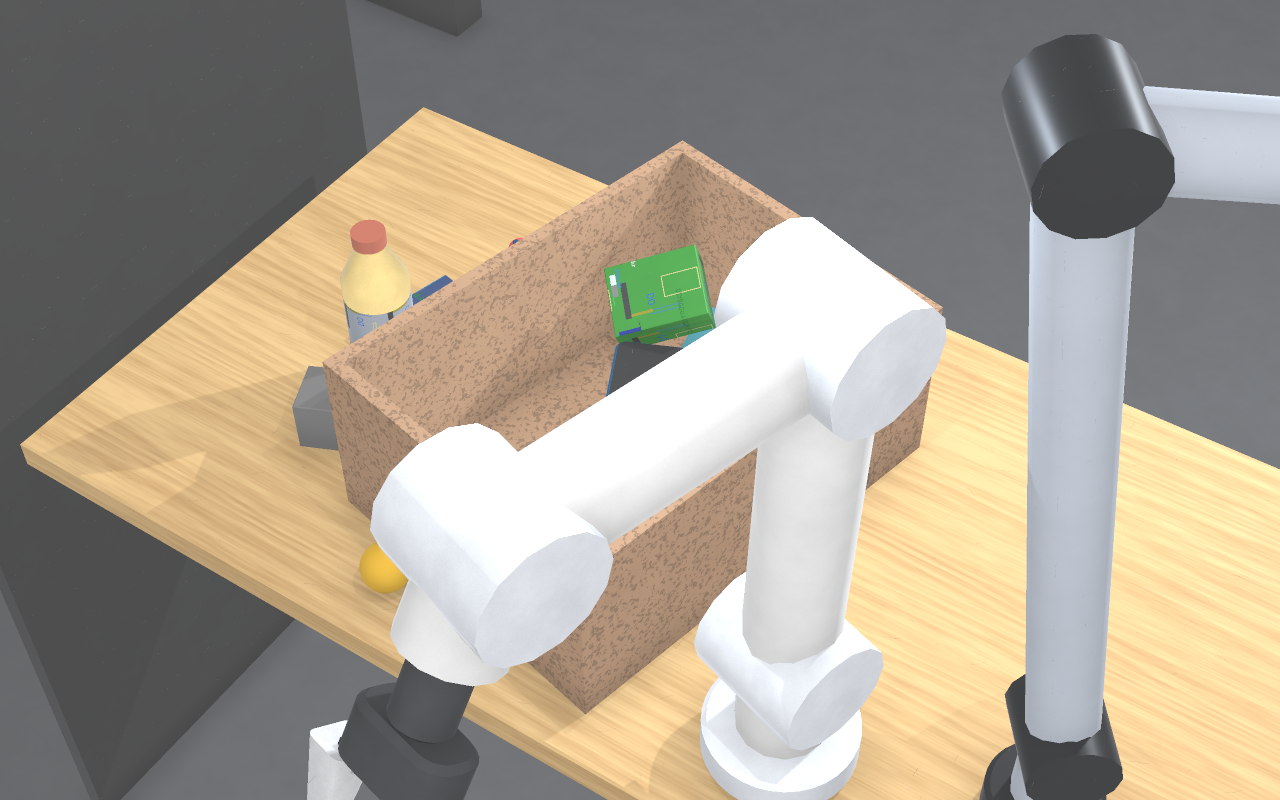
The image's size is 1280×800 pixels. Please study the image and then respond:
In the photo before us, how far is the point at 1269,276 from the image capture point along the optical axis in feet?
9.100

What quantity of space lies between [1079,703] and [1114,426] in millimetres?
264

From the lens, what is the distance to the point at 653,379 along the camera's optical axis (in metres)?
0.993

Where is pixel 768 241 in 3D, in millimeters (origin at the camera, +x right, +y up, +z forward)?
(74, 92, 1029)

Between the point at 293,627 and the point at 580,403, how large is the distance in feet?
2.848

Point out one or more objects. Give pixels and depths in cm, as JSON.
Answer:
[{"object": "ball", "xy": [380, 571], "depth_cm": 142.9}]

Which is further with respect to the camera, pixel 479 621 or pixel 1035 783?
pixel 1035 783

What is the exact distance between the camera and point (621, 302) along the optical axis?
5.025 feet

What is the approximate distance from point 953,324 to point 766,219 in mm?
1218

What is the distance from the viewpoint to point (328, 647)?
2.293 metres

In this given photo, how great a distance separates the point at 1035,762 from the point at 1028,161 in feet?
1.717

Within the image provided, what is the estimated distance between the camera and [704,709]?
134.2cm

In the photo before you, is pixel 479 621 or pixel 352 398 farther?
pixel 352 398

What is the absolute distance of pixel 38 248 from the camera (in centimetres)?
164.1

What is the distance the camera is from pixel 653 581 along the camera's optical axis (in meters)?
1.338

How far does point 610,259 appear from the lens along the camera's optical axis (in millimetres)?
1591

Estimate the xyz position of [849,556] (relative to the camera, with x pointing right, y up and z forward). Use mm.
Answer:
(137, -102, 1163)
